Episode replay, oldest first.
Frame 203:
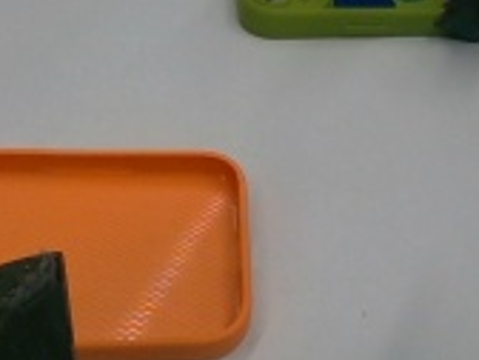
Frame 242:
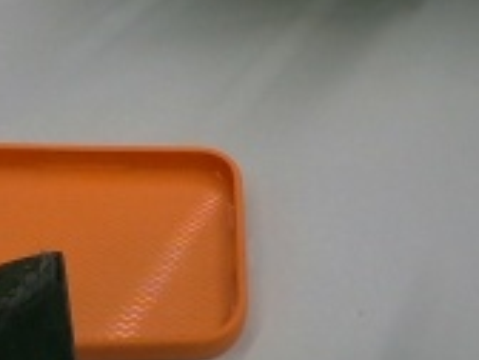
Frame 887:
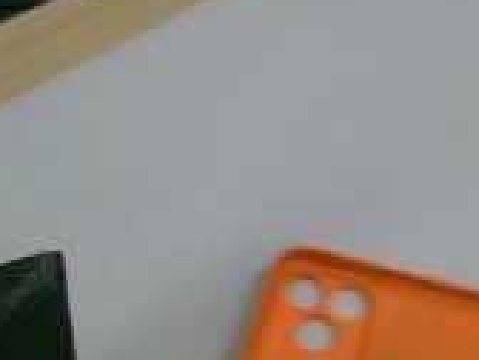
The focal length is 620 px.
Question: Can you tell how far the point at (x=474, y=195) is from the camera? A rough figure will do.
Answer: 0.29 metres.

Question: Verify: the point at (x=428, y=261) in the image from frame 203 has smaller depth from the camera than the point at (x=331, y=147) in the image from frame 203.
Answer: Yes.

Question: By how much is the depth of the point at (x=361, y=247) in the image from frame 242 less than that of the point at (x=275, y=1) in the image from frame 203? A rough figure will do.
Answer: 0.09 metres.

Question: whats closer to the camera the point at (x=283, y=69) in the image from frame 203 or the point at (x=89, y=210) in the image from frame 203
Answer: The point at (x=89, y=210) in the image from frame 203.

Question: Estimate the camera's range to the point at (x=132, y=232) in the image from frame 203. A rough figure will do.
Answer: 0.20 metres.

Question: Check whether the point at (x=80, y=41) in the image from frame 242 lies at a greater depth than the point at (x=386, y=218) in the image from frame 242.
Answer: Yes.

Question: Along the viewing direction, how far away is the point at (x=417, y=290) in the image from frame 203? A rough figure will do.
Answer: 0.19 metres.

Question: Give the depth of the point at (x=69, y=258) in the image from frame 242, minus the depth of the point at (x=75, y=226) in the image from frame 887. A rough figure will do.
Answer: -0.10 metres.

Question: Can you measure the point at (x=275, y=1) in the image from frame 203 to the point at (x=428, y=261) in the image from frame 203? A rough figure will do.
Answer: 0.14 metres.

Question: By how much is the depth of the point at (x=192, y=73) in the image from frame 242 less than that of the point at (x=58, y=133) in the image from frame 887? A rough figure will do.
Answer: 0.08 metres.

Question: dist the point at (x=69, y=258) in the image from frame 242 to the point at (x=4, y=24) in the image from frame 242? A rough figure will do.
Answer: 0.13 metres.

